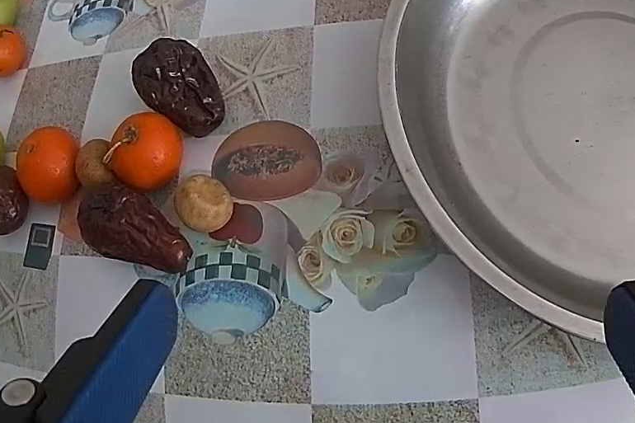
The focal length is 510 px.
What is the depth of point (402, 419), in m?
0.173
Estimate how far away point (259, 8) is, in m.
0.264
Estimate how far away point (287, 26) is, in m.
0.257
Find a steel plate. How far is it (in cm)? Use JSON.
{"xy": [602, 103], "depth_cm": 22.6}
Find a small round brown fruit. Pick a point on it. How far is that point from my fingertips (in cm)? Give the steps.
Where the fingertips would meet: at (391, 279), depth ~ 12.9 cm
Small round brown fruit: at (204, 204), depth ~ 19.7 cm
Forward = object depth - fingertip depth = 19.7 - 12.9 = 6.8 cm
Right of the fingertips ~ -7.6 cm
Down from the fingertips ~ -1.0 cm
Distance = sqrt(forward**2 + right**2 + down**2) = sqrt(6.8**2 + (-7.6)**2 + (-1.0)**2) = 10.2 cm
